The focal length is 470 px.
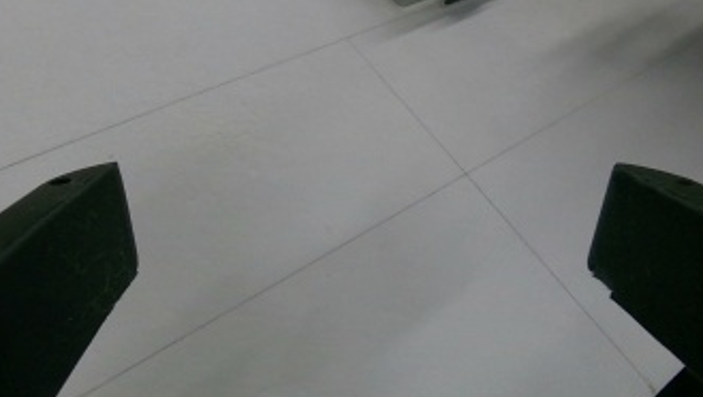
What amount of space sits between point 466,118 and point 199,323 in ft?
0.489

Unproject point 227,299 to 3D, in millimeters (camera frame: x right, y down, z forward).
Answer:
(-44, 36, 160)

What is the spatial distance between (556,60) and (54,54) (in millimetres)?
246

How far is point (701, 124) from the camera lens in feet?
0.811

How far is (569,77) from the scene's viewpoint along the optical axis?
248 mm

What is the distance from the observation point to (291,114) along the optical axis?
8.11 inches

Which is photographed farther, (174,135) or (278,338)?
(174,135)

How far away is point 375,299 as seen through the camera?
16.9cm

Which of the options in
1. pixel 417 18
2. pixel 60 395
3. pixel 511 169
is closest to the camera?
pixel 60 395

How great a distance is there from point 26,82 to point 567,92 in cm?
25.2

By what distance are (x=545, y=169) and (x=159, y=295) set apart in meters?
0.172

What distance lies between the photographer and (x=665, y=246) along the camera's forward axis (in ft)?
0.264

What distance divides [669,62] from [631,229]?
23.6 cm

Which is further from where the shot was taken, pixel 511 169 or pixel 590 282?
pixel 511 169

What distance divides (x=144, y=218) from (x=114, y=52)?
88mm

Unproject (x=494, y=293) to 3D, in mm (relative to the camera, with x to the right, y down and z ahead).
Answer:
(55, 37, 179)

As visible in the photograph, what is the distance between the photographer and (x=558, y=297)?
0.601ft

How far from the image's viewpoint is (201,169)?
184mm

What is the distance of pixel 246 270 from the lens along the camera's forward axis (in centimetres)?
16.7

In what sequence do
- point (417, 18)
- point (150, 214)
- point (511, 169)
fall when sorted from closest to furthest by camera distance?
point (150, 214)
point (511, 169)
point (417, 18)

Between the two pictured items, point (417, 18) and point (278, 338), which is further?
point (417, 18)

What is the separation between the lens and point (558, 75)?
0.248 metres

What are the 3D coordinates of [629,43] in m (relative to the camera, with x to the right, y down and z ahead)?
(0.157, -0.087, 0.271)
